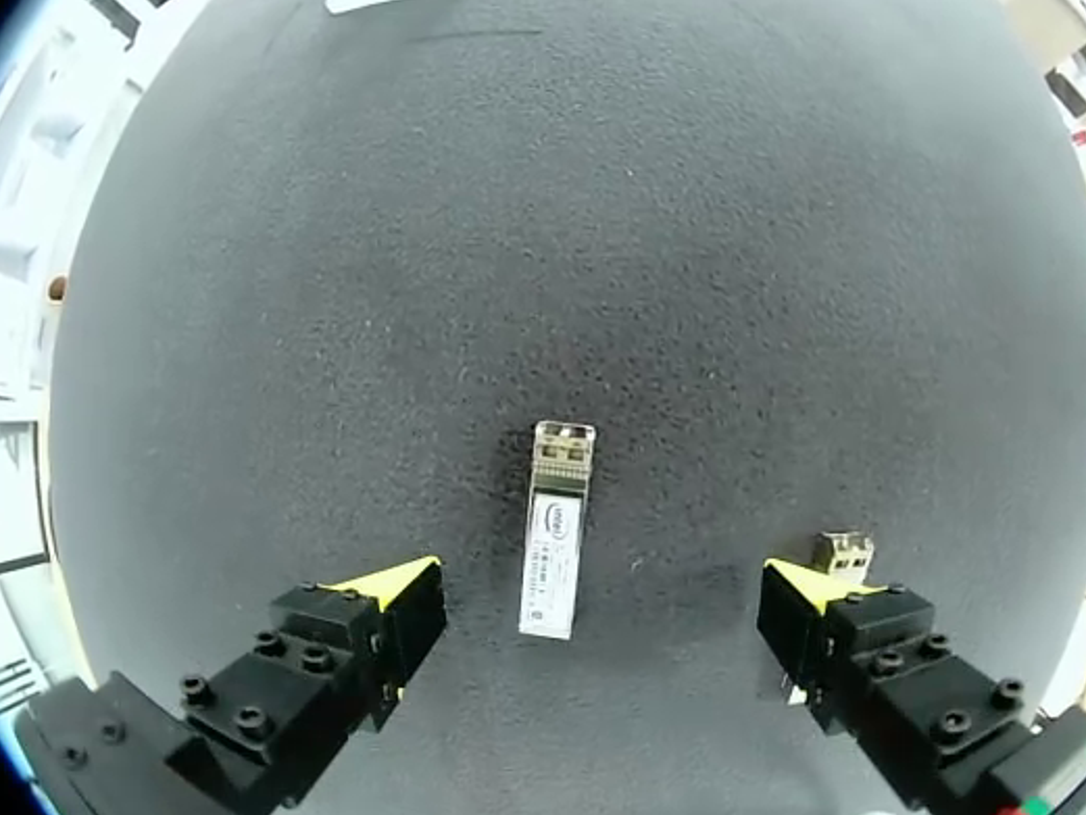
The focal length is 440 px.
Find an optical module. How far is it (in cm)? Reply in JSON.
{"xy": [555, 559], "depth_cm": 10.1}
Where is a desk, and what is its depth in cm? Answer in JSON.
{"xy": [747, 209], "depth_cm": 11.3}
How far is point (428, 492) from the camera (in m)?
0.108
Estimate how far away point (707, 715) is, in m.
0.107
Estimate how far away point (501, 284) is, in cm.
11.1
